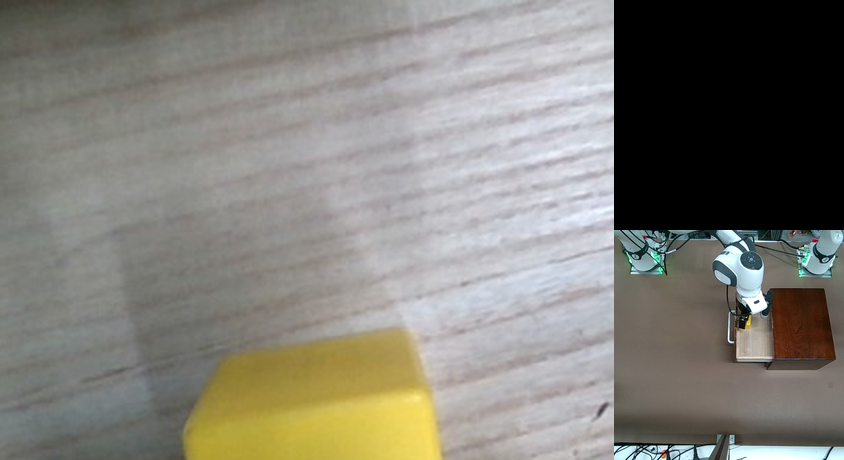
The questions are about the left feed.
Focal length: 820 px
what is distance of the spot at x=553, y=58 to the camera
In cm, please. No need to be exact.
About 19 cm.

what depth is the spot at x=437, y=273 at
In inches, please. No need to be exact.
About 8 in.

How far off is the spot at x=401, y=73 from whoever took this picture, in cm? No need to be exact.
About 19 cm.

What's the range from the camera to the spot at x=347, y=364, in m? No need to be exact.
About 0.18 m.

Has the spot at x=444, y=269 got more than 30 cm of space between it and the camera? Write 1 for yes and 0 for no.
0

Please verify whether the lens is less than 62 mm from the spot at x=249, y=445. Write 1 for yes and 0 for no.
0

